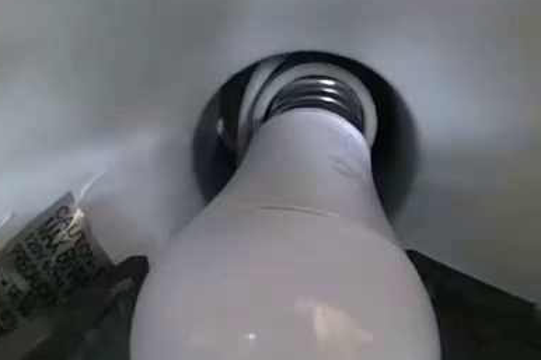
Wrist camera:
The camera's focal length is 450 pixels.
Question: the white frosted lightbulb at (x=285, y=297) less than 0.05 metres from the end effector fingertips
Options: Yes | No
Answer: Yes

